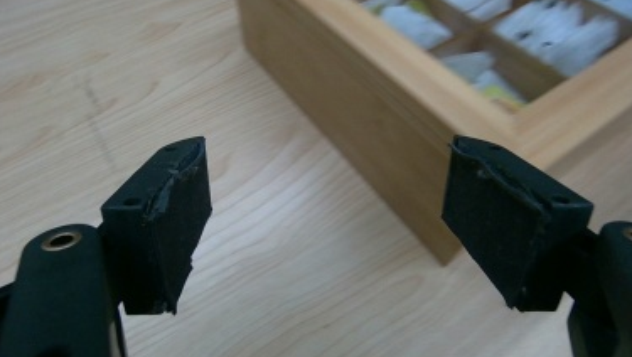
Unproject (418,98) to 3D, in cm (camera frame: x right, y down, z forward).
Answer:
(4.4, -3.4, 15.7)

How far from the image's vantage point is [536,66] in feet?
0.619

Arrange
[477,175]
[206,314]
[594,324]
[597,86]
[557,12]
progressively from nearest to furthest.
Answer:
[594,324]
[477,175]
[597,86]
[206,314]
[557,12]

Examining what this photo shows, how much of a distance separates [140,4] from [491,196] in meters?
0.371

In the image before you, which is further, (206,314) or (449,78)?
(206,314)

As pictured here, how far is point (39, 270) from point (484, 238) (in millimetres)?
92

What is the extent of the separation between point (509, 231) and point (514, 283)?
0.036 feet

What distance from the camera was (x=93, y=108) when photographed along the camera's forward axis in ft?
0.870

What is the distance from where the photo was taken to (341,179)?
0.235 metres

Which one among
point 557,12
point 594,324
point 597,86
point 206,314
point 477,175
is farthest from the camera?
point 557,12

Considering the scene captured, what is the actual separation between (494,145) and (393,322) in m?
0.124

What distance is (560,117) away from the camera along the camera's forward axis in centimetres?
15.1

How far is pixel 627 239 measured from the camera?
6.7 centimetres

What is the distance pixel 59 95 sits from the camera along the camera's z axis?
273 mm

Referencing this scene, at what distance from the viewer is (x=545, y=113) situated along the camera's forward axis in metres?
0.151

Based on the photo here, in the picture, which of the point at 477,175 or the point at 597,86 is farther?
the point at 597,86

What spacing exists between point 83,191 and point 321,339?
0.172m

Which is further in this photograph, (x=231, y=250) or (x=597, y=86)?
(x=231, y=250)

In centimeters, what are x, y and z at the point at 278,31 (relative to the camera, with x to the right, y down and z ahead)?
(-2.4, -9.6, 23.4)

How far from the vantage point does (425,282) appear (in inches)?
7.86

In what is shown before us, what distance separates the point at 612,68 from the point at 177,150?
18.9 cm

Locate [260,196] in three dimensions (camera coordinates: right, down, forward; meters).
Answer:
(-0.035, 0.011, 0.227)

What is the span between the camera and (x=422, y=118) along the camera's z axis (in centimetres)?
16.0
